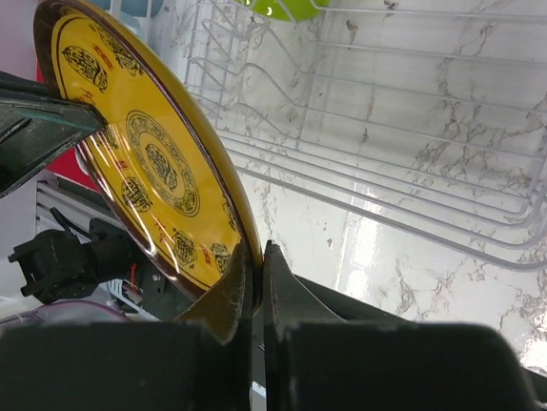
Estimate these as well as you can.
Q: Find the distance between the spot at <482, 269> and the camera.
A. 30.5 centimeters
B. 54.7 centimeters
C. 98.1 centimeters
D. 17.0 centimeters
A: A. 30.5 centimeters
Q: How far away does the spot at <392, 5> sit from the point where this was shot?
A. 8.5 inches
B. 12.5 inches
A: B. 12.5 inches
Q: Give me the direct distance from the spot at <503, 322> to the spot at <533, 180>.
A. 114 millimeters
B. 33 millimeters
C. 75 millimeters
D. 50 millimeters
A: A. 114 millimeters
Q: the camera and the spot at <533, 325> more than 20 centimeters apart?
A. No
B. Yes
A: B. Yes
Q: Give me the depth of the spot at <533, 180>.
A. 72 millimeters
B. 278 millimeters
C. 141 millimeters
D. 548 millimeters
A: B. 278 millimeters
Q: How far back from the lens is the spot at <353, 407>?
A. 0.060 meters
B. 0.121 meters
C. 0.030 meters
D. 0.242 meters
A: C. 0.030 meters
